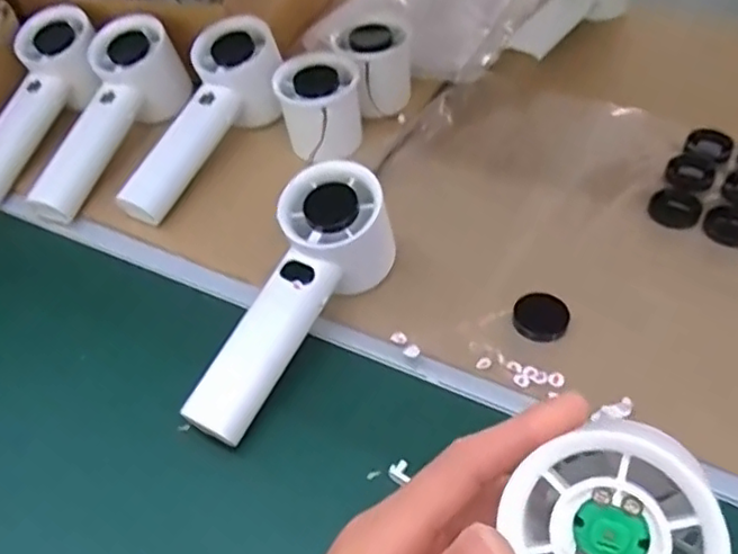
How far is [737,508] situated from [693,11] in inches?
15.76

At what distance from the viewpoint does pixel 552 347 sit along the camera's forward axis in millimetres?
369

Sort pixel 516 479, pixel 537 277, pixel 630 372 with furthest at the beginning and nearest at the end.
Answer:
pixel 537 277
pixel 630 372
pixel 516 479

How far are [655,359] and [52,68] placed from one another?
0.454 meters

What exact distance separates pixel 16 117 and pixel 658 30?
1.612 feet

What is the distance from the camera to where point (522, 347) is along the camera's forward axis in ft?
1.211

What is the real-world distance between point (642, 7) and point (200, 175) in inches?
14.55

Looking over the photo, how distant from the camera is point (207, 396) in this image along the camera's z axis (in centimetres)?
34.8

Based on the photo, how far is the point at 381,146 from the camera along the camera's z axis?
483 millimetres

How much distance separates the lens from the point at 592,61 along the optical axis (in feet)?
1.794

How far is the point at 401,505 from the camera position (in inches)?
8.82

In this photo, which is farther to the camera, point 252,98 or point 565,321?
point 252,98

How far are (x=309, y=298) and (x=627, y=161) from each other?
0.782ft

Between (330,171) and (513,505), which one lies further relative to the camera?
(330,171)

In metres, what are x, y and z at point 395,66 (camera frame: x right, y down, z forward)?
(0.018, -0.144, 0.477)

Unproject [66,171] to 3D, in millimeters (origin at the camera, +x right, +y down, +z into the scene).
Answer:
(-205, -71, 471)

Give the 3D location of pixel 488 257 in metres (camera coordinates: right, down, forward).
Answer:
(0.071, -0.012, 0.409)

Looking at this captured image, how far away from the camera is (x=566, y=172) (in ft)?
1.489

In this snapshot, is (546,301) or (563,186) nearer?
(546,301)

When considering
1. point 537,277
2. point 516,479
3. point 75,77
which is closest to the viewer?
point 516,479

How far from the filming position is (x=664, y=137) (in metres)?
0.471

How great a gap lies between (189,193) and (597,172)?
0.885 feet

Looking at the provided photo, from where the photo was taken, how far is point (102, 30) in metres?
0.497
